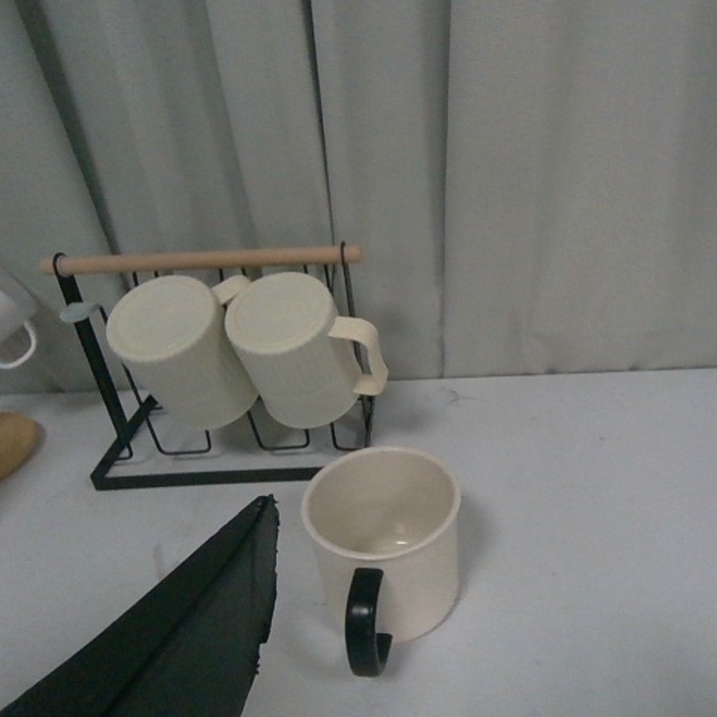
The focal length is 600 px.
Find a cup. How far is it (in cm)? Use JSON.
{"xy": [380, 508], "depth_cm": 41.8}
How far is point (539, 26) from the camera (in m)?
0.427
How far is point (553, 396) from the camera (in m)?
0.594
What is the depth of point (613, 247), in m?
0.537
